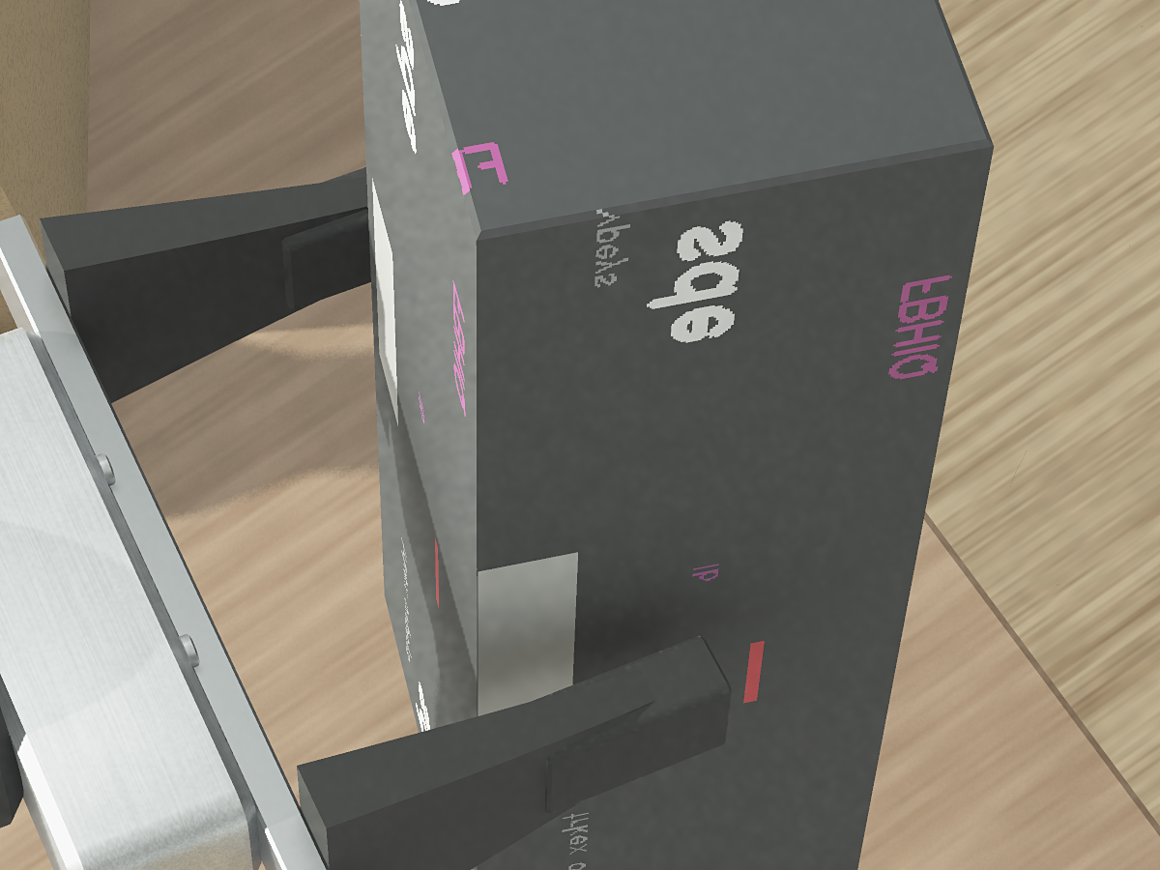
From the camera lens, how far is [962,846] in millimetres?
930

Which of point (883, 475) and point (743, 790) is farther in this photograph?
point (743, 790)

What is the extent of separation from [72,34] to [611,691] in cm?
46.7

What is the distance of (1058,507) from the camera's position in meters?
1.893

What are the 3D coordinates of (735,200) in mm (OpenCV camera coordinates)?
(19, -29, 466)

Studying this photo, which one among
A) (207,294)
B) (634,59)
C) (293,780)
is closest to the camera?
(634,59)

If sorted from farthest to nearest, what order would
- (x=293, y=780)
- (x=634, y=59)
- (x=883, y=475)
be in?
(x=293, y=780) > (x=883, y=475) > (x=634, y=59)

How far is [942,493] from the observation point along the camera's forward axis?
1.896 meters

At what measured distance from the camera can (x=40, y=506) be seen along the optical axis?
1.793 ft

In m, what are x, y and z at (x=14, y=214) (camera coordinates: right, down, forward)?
(-0.131, -0.051, 0.864)

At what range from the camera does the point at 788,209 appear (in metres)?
0.470

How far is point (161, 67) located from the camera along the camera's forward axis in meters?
0.988

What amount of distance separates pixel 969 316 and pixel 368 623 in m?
1.011

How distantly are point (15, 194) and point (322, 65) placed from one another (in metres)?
0.143

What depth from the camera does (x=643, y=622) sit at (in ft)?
1.802

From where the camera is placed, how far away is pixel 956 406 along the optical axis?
1.908 meters

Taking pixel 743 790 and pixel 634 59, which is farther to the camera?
pixel 743 790

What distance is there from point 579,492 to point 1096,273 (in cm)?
143.8

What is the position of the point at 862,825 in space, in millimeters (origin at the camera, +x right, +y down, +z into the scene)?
(47, 65, 625)

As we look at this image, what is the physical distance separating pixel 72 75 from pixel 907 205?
517 mm

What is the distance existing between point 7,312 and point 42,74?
6.6cm

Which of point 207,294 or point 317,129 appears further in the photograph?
point 317,129

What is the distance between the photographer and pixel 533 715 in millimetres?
529
